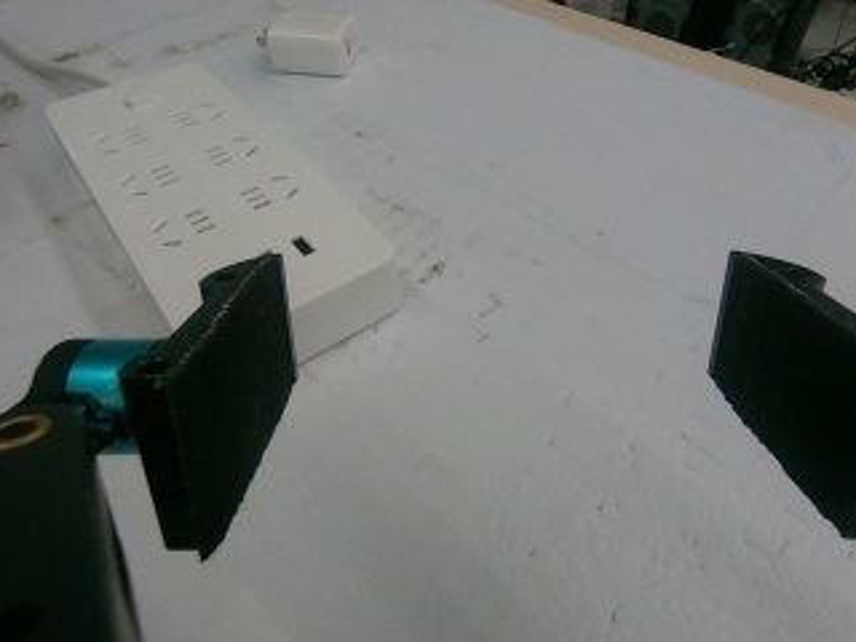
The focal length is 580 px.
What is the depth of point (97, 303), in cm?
25.1
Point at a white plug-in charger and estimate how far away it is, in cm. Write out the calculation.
Pixel: (308, 41)
Opposite edges: (260, 42), (357, 42)
Apparent size = 357 - 260 = 97 px
Physical size ≈ 6.3 cm
Distance from the camera = focal length × physical size / apparent size = 580 × 6.3 / 97 = 37.7 cm
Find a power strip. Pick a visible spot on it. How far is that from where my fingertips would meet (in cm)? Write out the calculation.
Where the fingertips would meet: pixel (502, 354), depth ≈ 11.2 cm
Power strip: pixel (215, 196), depth ≈ 25.2 cm
Forward = object depth - fingertip depth = 25.2 - 11.2 = 14.0 cm
Right of the fingertips ≈ -11.4 cm
Down from the fingertips ≈ -6.0 cm
Distance = √(forward² + right² + down²) = √(14.0² + (-11.4)² + (-6.0)²) = 19.0 cm
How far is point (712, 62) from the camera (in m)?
0.416
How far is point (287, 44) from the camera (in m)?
0.376
